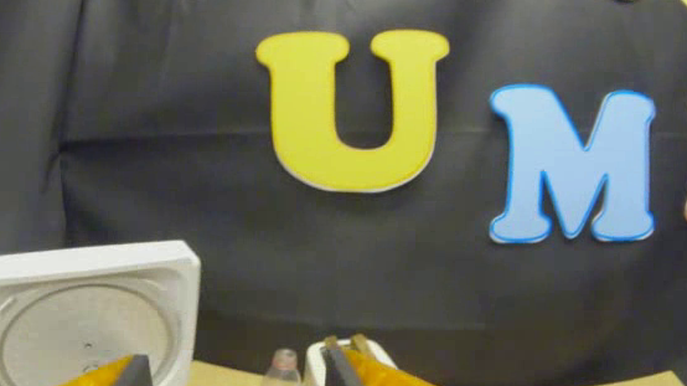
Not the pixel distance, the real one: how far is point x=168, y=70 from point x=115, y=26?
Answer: About 23 cm
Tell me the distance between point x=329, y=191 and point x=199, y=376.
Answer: About 55 cm
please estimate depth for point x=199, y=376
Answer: About 76 cm
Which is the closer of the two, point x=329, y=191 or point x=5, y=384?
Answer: Point x=5, y=384
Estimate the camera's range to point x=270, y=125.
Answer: About 73 cm
